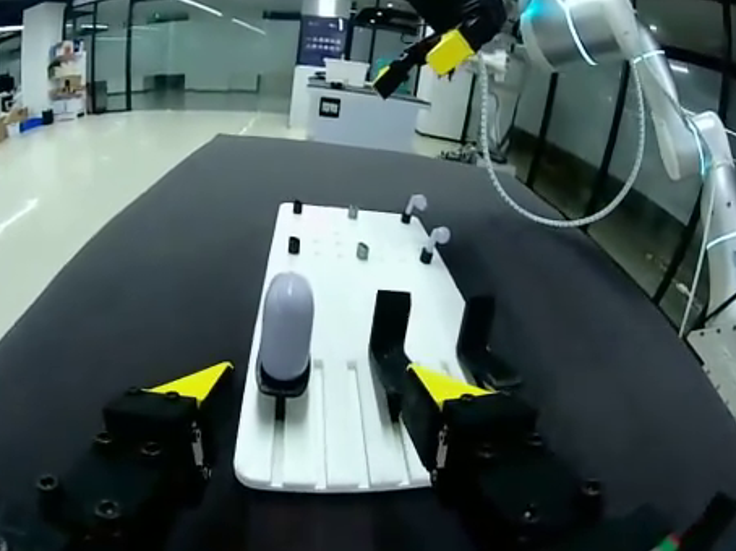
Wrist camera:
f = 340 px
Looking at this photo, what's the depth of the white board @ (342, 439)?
0.157m

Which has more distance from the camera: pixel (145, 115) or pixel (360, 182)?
pixel (145, 115)

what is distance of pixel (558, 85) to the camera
2.792m

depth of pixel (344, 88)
2.362m

